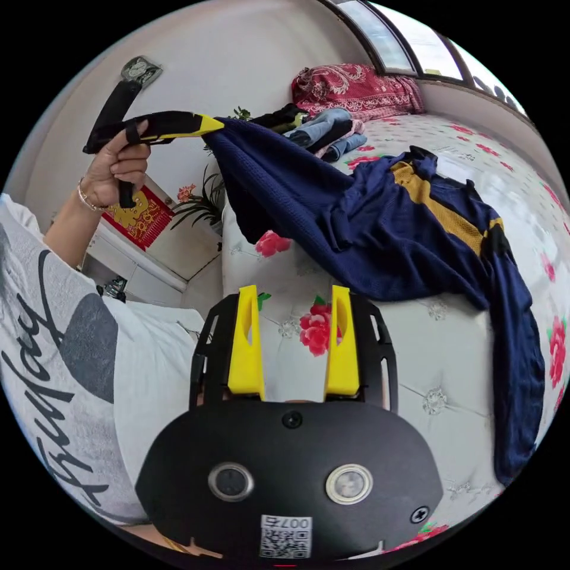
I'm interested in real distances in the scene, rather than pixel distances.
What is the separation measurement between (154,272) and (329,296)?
2254 mm

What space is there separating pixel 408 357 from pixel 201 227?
1.97 metres

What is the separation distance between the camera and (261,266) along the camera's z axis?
1.146 feet

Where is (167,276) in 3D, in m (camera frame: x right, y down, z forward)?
(-1.541, -0.184, 1.828)

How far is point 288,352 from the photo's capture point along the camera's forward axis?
0.23m

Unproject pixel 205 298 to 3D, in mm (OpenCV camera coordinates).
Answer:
(-936, 82, 1789)

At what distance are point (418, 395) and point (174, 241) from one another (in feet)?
7.23

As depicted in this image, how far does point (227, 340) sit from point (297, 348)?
165mm

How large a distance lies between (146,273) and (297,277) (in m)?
2.23

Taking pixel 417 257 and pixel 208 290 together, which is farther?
pixel 208 290

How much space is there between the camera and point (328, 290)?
0.825 ft

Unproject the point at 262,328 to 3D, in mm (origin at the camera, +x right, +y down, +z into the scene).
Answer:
(-39, 62, 269)

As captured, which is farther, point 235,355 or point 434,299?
point 434,299

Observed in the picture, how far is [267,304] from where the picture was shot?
0.29 m

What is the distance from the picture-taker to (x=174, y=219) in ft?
4.78

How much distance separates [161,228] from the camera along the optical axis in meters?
1.51

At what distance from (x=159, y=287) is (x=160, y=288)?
2.3 centimetres

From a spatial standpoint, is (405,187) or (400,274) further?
(405,187)

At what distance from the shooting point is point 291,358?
8.73 inches

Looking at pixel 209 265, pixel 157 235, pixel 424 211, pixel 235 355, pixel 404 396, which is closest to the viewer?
pixel 235 355

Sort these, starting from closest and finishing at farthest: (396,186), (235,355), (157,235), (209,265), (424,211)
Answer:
1. (235,355)
2. (424,211)
3. (396,186)
4. (157,235)
5. (209,265)

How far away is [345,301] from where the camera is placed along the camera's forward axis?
3.75 inches

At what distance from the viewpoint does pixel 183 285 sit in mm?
2088
